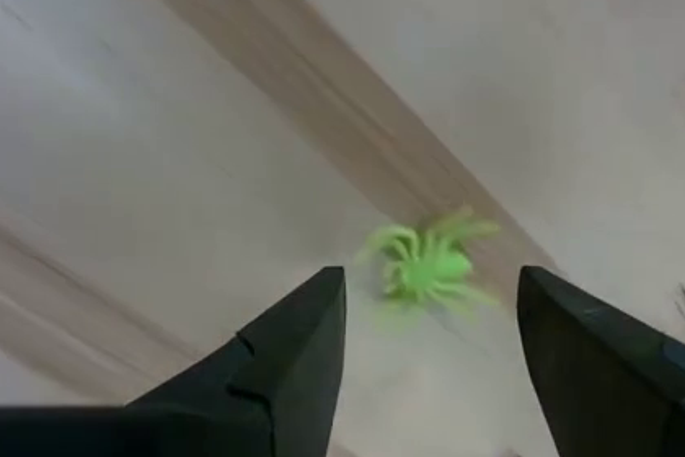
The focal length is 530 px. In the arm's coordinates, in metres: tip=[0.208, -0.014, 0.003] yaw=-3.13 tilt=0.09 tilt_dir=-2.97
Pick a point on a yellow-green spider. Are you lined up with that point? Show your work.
Yellow-green spider: at (428, 266)
Spot straight below the gripper: (435, 267)
Error right in the picture ≈ -0.002 m
Error up in the picture ≈ 0.001 m
Picture right, in the arm's axes = (cos(yaw), sin(yaw)) = (cos(-3.13), sin(-3.13)) = (-1.000, -0.012)
Picture up, in the arm's axes = (-sin(yaw), cos(yaw)) = (0.012, -1.000)
Move = error right × picture right + error up × picture up = -0.002 × (-1.000, -0.012) + 0.001 × (0.012, -1.000) = (0.002, -0.001) m
Goal = tip + move = (0.208, -0.014) + (0.002, -0.001) = (0.210, -0.015) m
Distance to move = √(0.002² + (-0.001)²) = 0.002 m
Lined up (within 0.02 m)? 0.002 < 0.02, so yes
